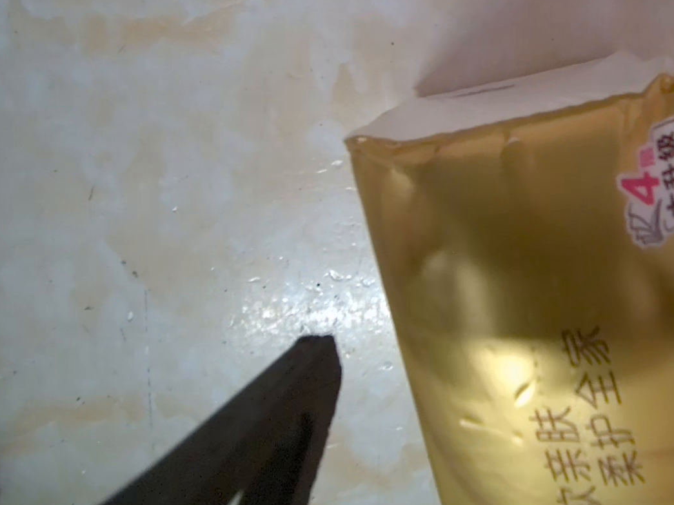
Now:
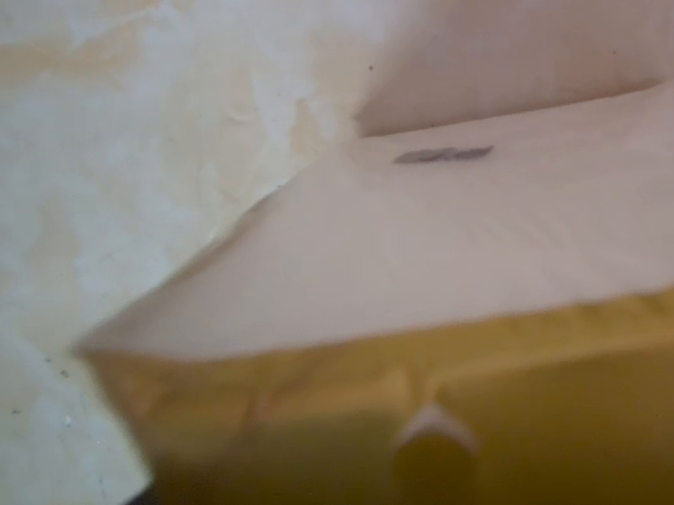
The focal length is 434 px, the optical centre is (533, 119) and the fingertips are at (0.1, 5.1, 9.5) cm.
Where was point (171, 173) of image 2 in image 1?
[243, 115]
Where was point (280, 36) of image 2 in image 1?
[333, 20]
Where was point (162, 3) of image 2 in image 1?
out of view
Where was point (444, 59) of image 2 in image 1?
[443, 40]
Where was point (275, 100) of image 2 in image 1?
[325, 64]
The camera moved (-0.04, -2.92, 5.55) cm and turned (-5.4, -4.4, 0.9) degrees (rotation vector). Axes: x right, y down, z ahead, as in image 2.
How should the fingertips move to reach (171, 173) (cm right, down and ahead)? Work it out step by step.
Same point in image 1: (243, 115)
Lens distortion: small
Without the rotation = (243, 115) rotated by (5.4, 4.4, -0.9) degrees = (287, 79)
Disparity in x = 287 - 171 = 116 px
Pixels from centre = 287 - 533 = -246 px
Depth = (focal length · move right - pixels from centre · move ahead) / disparity = (434 · (-0.04) - (-246) · 5.55) / 116 = (-17.36 - (-1365.3)) / 116 = 1347.94 / 116 = 11.6 cm
Right of the camera = (x - centre x) · depth / focal length = (171 - 533) · 11.6 / 434 = -9.7 cm
Down from the camera = (y - centre y) · depth / focal length = (173 - 119) · 11.6 / 434 = 1.4 cm
From the fingertips = (right, down, depth) - fingertips = (-9.7, 1.4, 11.6) - (0.1, 5.1, 9.5) = (-9.8, -3.7, 2.1) cm
Between the fingers? no
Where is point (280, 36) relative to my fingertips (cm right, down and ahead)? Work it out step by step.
Same point in image 1: (333, 20)
Lens distortion: small
Without the rotation = (333, 20) rotated by (5.4, 4.4, -0.9) degrees = (366, -17)
Disparity in x = 366 - 280 = 86 px
Pixels from centre = 366 - 533 = -167 px
Depth = (focal length · move right - pixels from centre · move ahead) / disparity = (434 · (-0.04) - (-167) · 5.55) / 86 = (-17.36 - (-926.85)) / 86 = 909.49 / 86 = 10.6 cm
Right of the camera = (x - centre x) · depth / focal length = (280 - 533) · 10.6 / 434 = -6.2 cm
Down from the camera = (y - centre y) · depth / focal length = (36 - 119) · 10.6 / 434 = -2.0 cm
From the fingertips = (right, down, depth) - fingertips = (-6.2, -2.0, 10.6) - (0.1, 5.1, 9.5) = (-6.3, -7.1, 1.1) cm
Between the fingers? no
